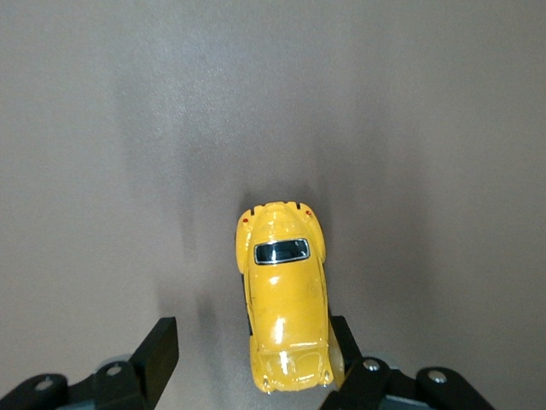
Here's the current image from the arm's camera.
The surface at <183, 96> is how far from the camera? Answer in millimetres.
176 millimetres
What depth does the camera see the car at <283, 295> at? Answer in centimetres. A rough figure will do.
16 centimetres
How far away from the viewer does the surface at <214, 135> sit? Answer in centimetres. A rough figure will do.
18 centimetres
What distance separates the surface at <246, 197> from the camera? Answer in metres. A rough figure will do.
0.18 metres
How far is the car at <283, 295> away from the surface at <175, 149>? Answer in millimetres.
97 millimetres
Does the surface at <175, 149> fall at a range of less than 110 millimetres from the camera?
no
